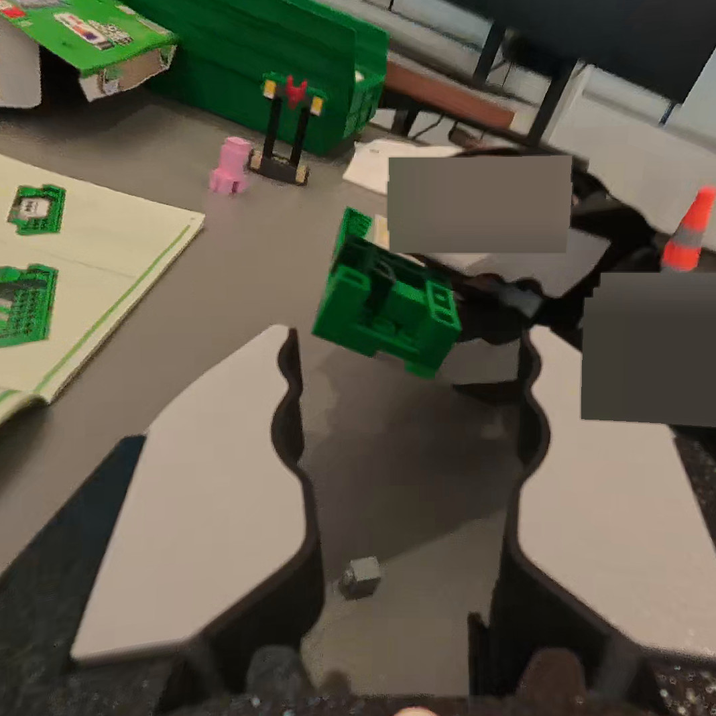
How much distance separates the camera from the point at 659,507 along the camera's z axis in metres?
0.075

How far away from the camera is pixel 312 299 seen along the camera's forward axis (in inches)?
13.55

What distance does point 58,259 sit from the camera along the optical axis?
0.296m

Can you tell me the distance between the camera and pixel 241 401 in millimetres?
102

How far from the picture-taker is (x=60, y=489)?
19.0 cm

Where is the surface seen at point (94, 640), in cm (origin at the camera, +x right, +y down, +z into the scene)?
(-3.0, 3.2, 6.4)

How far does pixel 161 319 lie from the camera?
0.929 ft

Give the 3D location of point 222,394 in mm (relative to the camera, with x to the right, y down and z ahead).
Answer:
(-25, 7, 104)

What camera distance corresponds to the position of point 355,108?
60.8cm

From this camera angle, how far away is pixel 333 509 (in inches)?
8.39

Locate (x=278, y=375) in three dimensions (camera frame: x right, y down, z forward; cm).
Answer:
(-1.5, 0.4, 10.8)

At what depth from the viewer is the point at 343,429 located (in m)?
0.253
